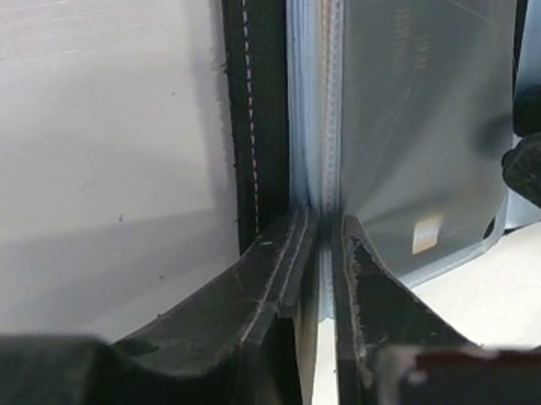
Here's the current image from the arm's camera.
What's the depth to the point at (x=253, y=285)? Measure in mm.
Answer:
Somewhere near 98 millimetres.
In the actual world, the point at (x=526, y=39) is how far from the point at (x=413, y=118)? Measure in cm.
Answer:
Approximately 3.8 centimetres.
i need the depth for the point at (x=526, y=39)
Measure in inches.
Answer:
Looks like 6.1 inches.
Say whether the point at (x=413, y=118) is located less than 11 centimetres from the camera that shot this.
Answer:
No.
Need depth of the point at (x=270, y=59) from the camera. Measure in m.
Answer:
It's about 0.131 metres away.
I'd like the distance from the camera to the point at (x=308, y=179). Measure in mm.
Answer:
I'd say 145 millimetres.
